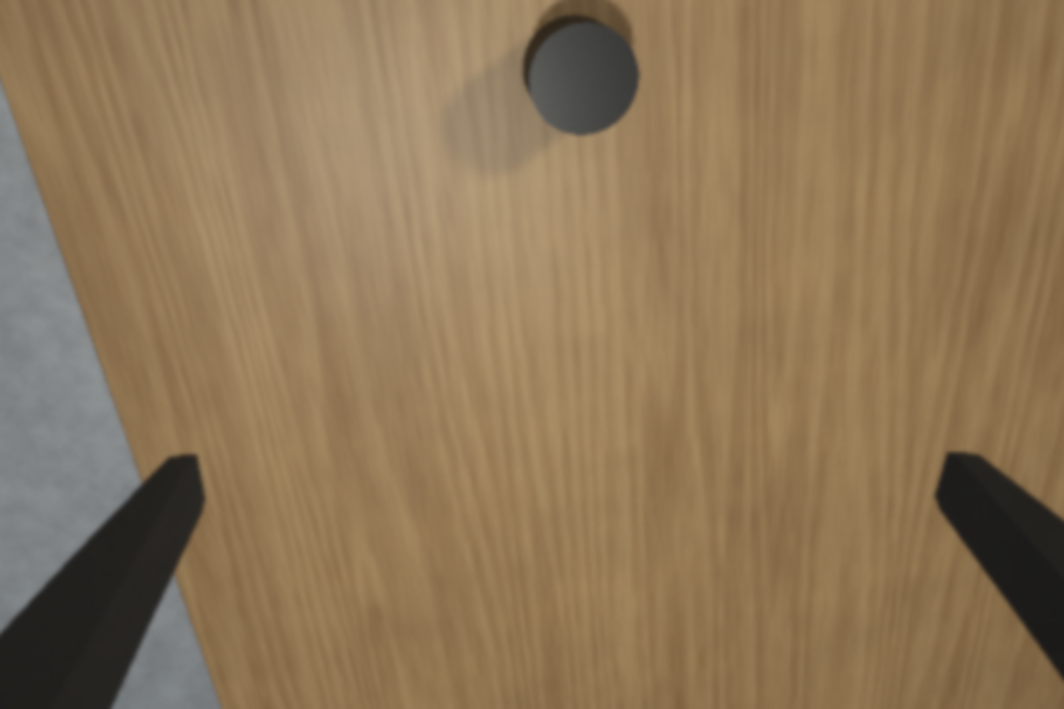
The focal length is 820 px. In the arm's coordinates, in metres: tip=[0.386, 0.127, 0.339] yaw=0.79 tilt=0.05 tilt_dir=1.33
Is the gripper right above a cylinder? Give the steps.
Cylinder: pixel (581, 76)
Where the gripper would land: (485, 88)
Gap right in the image: about 0.038 m
Gap up in the image: about 0.010 m
Image right, in the arm's axes = (cos(yaw), sin(yaw)) = (cos(0.79), sin(0.79)) = (0.704, 0.710)
Image up, in the arm's axes = (-sin(yaw), cos(yaw)) = (-0.710, 0.704)
Move = gap right * image right + gap up * image up = 0.038 * (0.704, 0.710) + 0.010 * (-0.710, 0.704) = (0.020, 0.034) m
Goal = tip + move = (0.386, 0.127) + (0.020, 0.034) = (0.406, 0.161) m
Length of the move = sqrt(0.020^2 + 0.034^2) = 0.039 m
Lined up (within 0.02 m)? 0.039 >= 0.02, so no
